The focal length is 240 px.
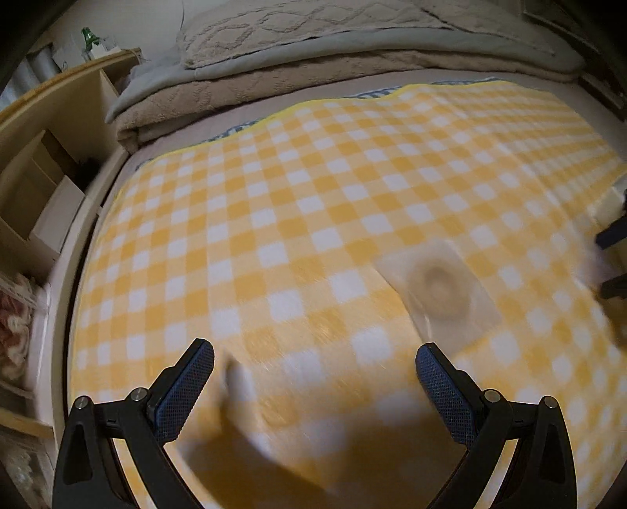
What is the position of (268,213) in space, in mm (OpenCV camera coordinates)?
(-33, -44, 177)

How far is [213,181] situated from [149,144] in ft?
1.07

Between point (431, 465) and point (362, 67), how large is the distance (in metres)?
0.58

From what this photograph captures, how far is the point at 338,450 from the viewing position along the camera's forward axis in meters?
0.10

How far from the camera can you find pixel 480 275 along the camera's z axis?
126 millimetres

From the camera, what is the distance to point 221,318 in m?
0.14

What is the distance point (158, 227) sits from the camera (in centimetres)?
18.5

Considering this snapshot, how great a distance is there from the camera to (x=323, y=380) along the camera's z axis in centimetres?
11.5

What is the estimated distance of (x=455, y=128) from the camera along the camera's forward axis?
0.20 meters

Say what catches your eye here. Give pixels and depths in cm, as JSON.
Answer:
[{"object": "beige snack packet", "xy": [438, 283], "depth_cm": 13.0}, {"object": "checked cloth", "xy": [274, 204], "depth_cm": 18.2}]

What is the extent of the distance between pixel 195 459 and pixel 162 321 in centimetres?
9.0

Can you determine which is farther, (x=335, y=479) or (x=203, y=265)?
(x=203, y=265)

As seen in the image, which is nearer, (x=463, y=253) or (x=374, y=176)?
(x=463, y=253)

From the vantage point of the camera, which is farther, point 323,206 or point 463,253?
point 323,206

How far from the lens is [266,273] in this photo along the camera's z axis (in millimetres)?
151

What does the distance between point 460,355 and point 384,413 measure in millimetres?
49

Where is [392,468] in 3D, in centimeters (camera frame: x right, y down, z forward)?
(3.8, 9.3, 8.7)

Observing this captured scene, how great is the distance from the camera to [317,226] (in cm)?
16.5
